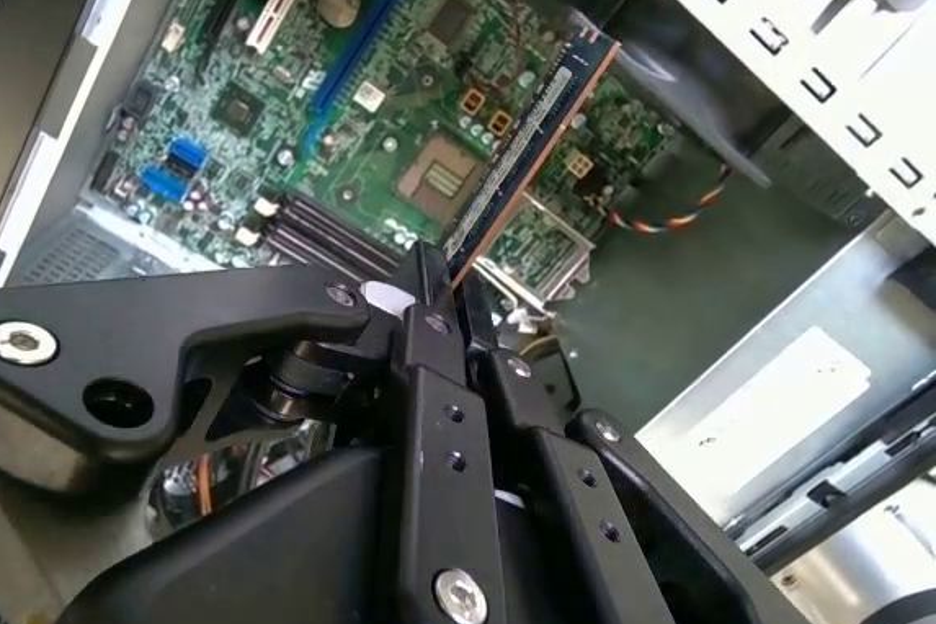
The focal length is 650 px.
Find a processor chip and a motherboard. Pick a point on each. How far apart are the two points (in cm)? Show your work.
Processor chip: at (443, 175), depth ≈ 35.6 cm
Motherboard: at (345, 62), depth ≈ 32.6 cm
Gap in the image plane ≈ 7.2 cm
Depth gap = 35.6 − 32.6 = 3.0 cm
Total distance = √(gap in the image plane² + depth gap²) = √(7.2² + 3.0²) = 7.8 cm
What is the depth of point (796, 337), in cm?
24.5
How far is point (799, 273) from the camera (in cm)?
23.8
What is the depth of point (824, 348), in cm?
24.7
